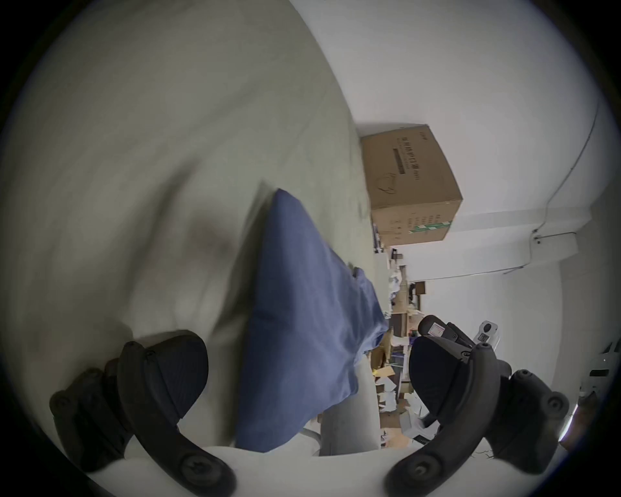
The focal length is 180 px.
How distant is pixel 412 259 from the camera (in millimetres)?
2780

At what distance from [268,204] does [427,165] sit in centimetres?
103.5

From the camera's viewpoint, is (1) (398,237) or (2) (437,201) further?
(1) (398,237)

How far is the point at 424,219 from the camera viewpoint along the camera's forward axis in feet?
2.90

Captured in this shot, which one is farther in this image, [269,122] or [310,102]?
[310,102]

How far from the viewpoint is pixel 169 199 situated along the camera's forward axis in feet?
0.21

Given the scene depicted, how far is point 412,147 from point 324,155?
0.95 m

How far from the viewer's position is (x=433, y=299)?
251.6cm

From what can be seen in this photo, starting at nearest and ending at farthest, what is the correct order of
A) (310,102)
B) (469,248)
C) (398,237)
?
1. (310,102)
2. (398,237)
3. (469,248)

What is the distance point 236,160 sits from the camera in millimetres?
103

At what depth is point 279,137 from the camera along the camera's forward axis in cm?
15.2

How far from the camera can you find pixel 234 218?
0.10 m

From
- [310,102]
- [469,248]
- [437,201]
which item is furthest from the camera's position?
[469,248]

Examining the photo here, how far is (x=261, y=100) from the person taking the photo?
0.417ft

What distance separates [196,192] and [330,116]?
404mm

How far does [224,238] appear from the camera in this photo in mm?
96

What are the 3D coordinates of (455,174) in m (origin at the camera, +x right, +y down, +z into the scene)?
(1.274, -0.658, 1.211)

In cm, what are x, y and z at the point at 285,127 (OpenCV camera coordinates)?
(-2.6, -12.8, 16.5)

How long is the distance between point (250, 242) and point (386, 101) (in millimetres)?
1184

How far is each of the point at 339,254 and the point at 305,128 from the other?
193 mm

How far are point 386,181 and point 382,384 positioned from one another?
8.101 feet

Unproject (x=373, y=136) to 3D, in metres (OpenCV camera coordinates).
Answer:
(0.413, -0.750, 1.034)
